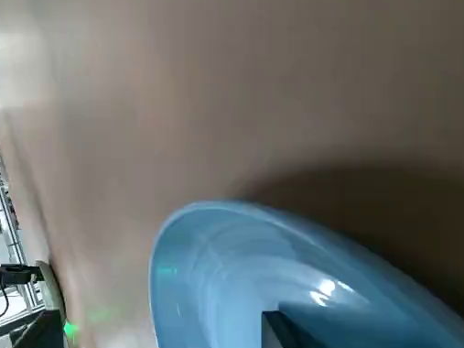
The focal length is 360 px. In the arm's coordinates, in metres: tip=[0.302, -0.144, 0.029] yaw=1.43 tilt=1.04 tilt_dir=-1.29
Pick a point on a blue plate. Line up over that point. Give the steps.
Blue plate: pixel (232, 261)
Going straight down, the gripper lands at: (219, 285)
Gap right in the picture ≈ 0.008 m
Gap up in the picture ≈ 0.020 m
Picture right, in the arm's axes = (cos(yaw), sin(yaw)) = (cos(1.43), sin(1.43)) = (0.140, 0.990)
Picture up, in the arm's axes = (-sin(yaw), cos(yaw)) = (-0.990, 0.140)
Move = gap right × picture right + gap up × picture up = 0.008 × (0.140, 0.990) + 0.020 × (-0.990, 0.140) = (-0.019, 0.011) m
Target = tip + move = (0.302, -0.144) + (-0.019, 0.011) = (0.283, -0.133) m
Distance to move = √((-0.019)² + 0.011²) = 0.022 m
Lined up to begin with (within 0.02 m)? 0.022 ≥ 0.02, so no
